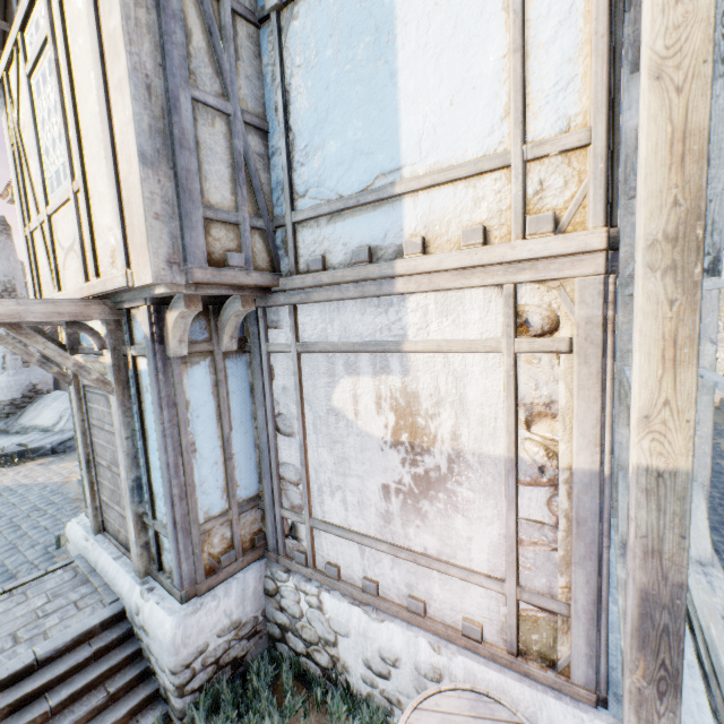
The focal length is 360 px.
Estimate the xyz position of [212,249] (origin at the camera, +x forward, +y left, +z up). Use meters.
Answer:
(3.02, 1.25, 0.94)

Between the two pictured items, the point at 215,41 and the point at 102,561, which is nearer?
the point at 215,41

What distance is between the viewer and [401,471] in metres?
3.08

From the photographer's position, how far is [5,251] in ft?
42.9

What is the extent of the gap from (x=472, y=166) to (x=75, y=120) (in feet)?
11.3

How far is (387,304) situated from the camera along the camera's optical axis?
2.96 m

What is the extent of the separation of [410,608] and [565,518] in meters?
1.62

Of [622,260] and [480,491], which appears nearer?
[480,491]

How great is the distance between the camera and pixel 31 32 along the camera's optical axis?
12.3 feet

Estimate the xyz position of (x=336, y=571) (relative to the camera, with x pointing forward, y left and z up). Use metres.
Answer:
(3.58, 0.25, -2.07)

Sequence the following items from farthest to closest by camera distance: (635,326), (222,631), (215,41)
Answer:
1. (222,631)
2. (215,41)
3. (635,326)

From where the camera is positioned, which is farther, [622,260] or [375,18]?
[622,260]

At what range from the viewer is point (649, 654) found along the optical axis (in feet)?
6.83

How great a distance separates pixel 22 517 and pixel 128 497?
609cm

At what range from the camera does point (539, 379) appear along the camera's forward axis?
7.88ft

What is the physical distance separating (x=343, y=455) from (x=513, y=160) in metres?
2.68

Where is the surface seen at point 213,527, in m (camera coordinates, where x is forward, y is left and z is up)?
(3.70, 1.52, -1.69)

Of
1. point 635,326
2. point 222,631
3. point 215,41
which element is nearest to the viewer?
point 635,326

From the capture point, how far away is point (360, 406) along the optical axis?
3230 mm

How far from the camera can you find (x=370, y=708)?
3248mm

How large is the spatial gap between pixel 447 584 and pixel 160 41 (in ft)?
15.6

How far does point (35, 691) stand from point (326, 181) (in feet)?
16.8

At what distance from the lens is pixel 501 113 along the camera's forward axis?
7.64ft
